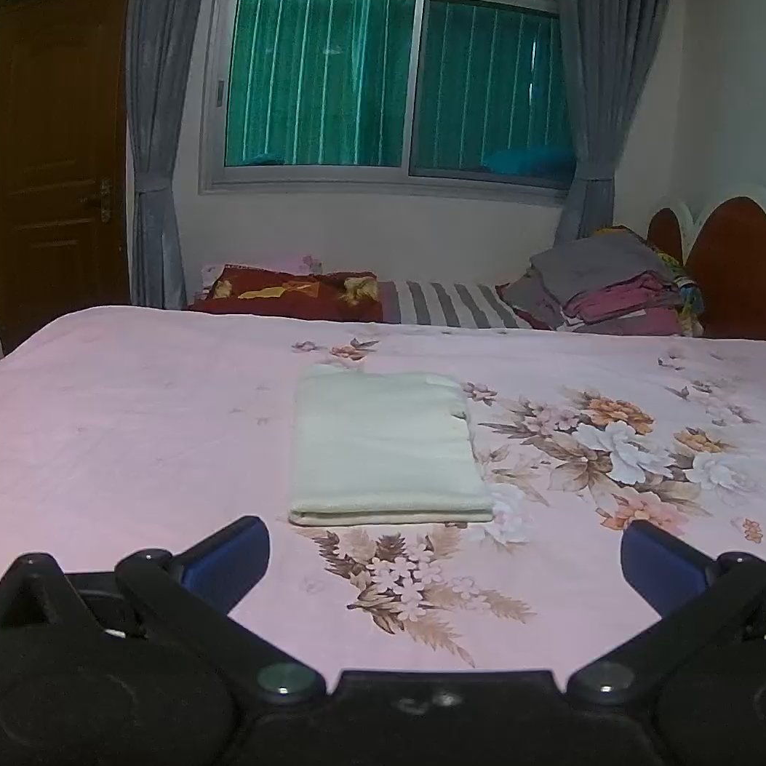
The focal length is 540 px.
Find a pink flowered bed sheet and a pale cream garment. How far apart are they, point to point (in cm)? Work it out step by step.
Pink flowered bed sheet: pixel (97, 425), depth ≈ 51.5 cm
Pale cream garment: pixel (385, 447), depth ≈ 55.5 cm
Difference in the image plane ≈ 33.2 cm
Depth difference = 55.5 − 51.5 = 4.0 cm
Distance = √(difference in the image plane² + depth difference²) = √(33.2² + 4.0²) = 33.4 cm
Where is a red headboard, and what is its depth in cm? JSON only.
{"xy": [752, 265], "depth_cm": 157.5}
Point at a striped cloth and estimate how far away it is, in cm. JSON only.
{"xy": [454, 305], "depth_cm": 198.3}
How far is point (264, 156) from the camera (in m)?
2.011
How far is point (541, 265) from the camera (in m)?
2.057
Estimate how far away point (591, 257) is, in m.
1.928
